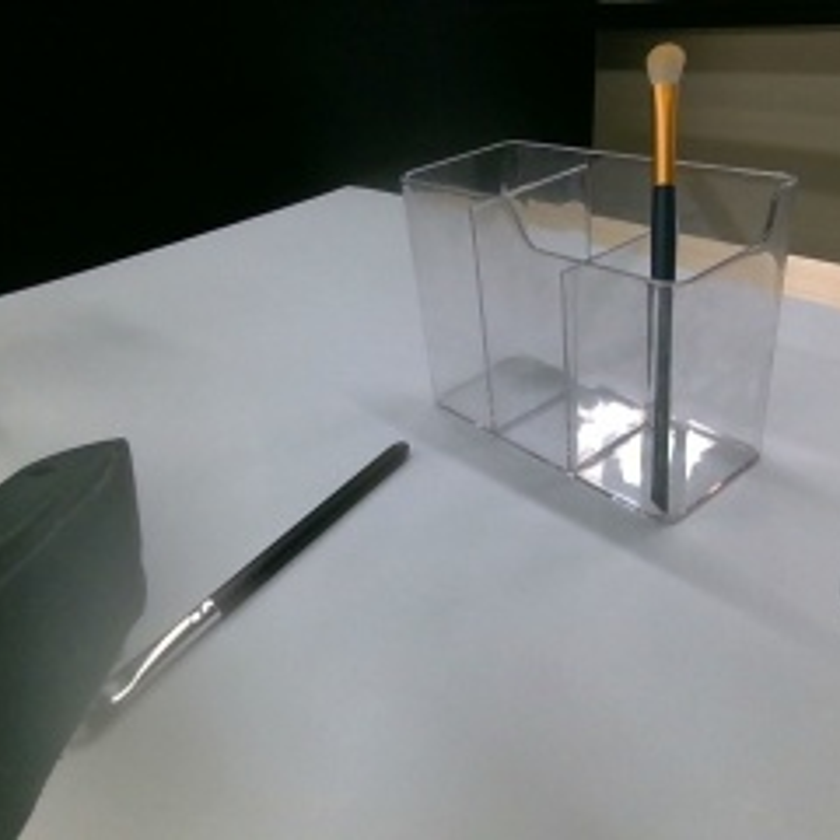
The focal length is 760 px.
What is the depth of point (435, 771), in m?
0.18
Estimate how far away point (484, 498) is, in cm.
27.2
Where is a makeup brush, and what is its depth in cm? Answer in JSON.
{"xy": [666, 57], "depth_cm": 25.1}
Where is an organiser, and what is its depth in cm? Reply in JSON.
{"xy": [554, 323], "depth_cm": 24.6}
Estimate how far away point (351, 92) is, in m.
1.17
